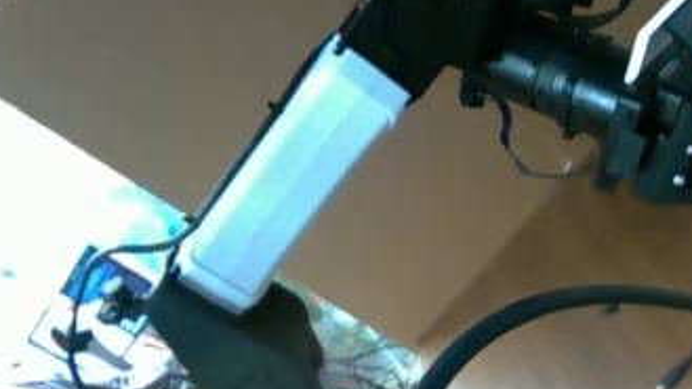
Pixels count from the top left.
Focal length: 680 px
<question>From the camera's viewpoint, is the surface at (184, 360) closer in than the surface at (43, 177)? Return a boolean.</question>
<answer>True</answer>
<question>From the camera's viewpoint, is the surface at (339, 177) closer in than the surface at (478, 276)? Return a boolean.</question>
<answer>True</answer>
<question>From the camera's viewpoint, is the surface at (419, 110) closer in than the surface at (251, 278)? Return a boolean.</question>
<answer>False</answer>
